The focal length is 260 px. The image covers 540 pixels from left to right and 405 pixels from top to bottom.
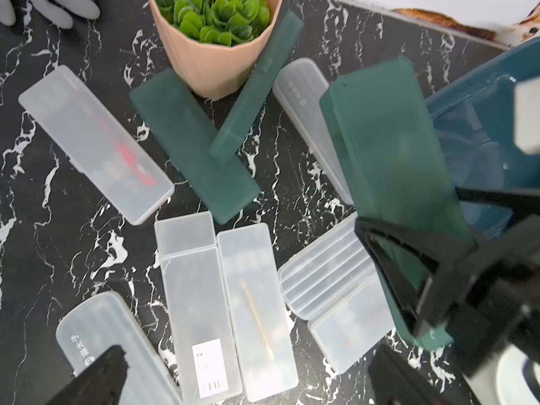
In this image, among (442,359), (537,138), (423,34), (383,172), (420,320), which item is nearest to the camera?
(537,138)

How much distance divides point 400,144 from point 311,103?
0.221 meters

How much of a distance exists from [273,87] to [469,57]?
0.380m

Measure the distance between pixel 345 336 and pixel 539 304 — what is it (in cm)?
26.0

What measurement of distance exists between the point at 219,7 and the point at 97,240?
11.03 inches

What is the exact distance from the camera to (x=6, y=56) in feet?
1.027

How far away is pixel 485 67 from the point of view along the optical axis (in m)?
0.407

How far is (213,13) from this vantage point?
25.2 cm

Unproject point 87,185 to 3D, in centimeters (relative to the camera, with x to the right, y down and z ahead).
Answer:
(-23.0, -1.9, 31.6)

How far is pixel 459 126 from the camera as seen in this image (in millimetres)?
469

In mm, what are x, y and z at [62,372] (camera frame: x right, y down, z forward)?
(-239, 184, 282)

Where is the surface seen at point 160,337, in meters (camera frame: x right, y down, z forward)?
(-0.137, 0.157, 0.315)

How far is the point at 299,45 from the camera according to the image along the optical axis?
0.423 meters

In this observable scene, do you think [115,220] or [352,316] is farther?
[352,316]

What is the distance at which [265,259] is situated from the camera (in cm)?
33.9

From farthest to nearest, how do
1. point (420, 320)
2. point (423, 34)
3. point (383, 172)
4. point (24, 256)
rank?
point (423, 34)
point (24, 256)
point (383, 172)
point (420, 320)

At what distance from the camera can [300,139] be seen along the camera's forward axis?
40.0 cm

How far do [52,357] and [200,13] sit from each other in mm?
387

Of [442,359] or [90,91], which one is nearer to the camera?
[90,91]

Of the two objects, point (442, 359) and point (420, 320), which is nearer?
point (420, 320)

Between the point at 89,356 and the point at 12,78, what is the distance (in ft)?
1.088

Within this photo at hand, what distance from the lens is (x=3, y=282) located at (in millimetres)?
279

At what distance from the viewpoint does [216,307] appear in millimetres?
312
